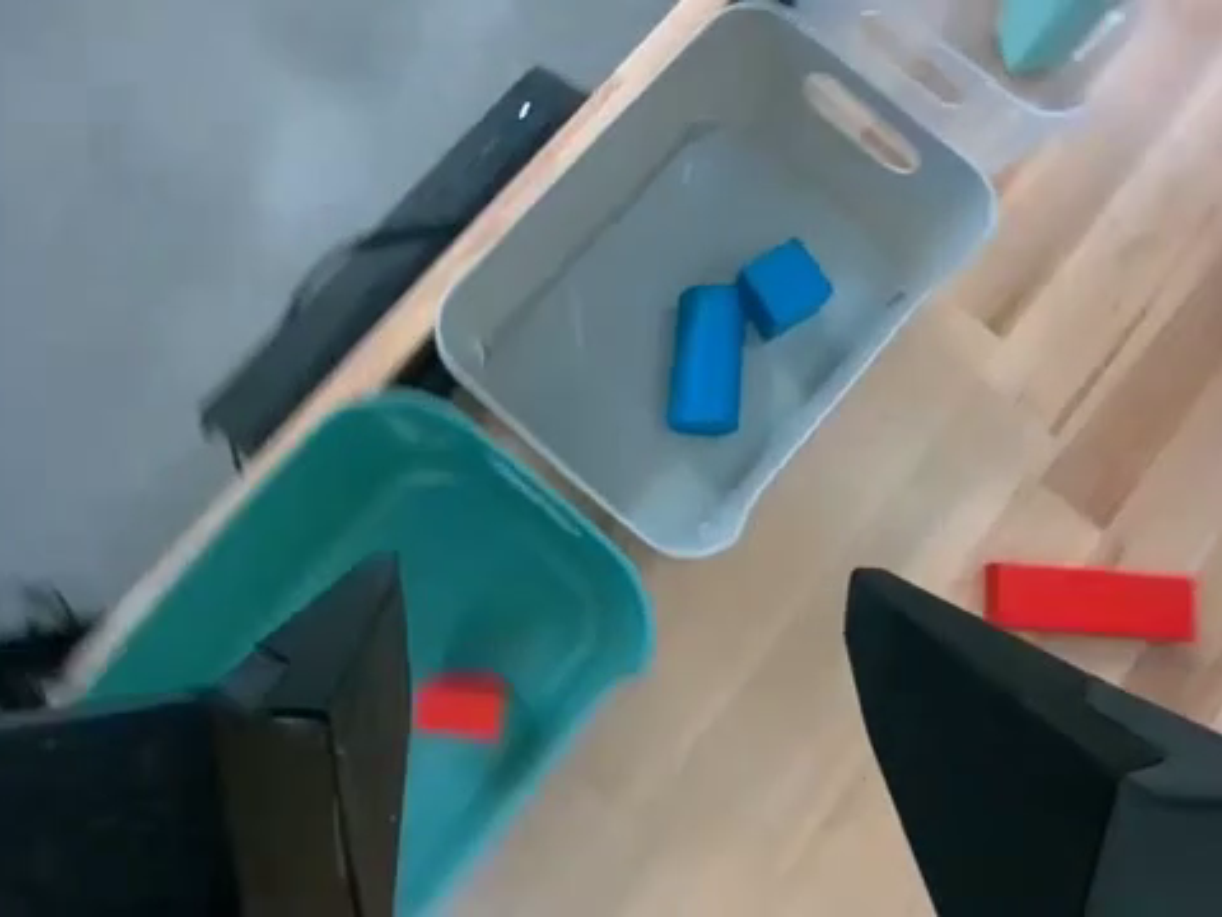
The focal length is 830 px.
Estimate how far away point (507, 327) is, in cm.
37.2
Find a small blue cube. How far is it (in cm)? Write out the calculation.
Position in the image: (782, 281)
Edge pixels: (746, 311), (816, 264)
Apparent span = √((816 − 746)² + (311 − 264)²) = 84 px
Real span ≈ 3.5 cm
Depth = focal length × real span ÷ apparent span = 830 × 3.5 ÷ 84 = 34.6 cm
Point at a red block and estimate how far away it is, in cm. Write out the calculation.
Position in the image: (1060, 599)
Edge pixels: (987, 593), (1195, 610)
Apparent span = √((1195 − 987)² + (610 − 593)²) = 209 px
Real span ≈ 9.3 cm
Depth = focal length × real span ÷ apparent span = 830 × 9.3 ÷ 209 = 36.9 cm
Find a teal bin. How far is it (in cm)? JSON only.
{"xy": [528, 610], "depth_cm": 35.8}
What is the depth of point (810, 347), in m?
0.381
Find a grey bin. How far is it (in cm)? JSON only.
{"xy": [749, 156], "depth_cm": 39.2}
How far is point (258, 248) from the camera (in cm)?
126.6
